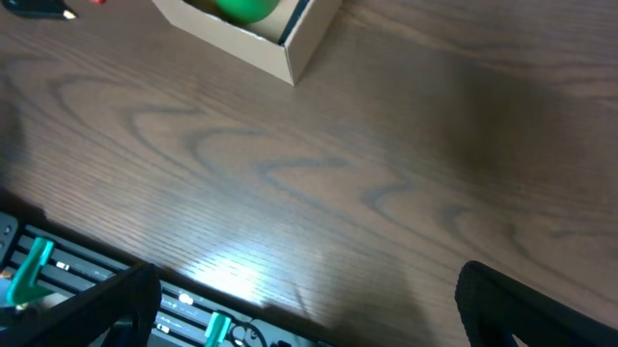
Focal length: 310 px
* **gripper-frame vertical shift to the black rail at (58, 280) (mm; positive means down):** 201
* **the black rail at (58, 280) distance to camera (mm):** 370
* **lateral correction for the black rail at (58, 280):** left
